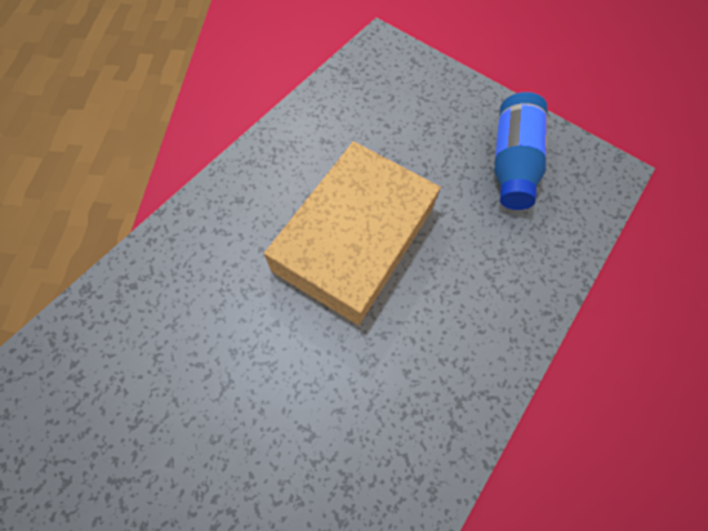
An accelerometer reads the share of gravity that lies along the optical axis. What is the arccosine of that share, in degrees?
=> 22
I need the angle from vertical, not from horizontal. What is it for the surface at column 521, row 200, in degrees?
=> 0
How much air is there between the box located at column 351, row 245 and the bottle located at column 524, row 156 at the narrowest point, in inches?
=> 2.2
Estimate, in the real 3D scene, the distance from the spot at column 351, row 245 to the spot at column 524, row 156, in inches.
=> 6.8
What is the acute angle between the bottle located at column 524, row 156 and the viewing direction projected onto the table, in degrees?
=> 9
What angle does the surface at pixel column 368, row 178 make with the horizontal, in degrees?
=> 0
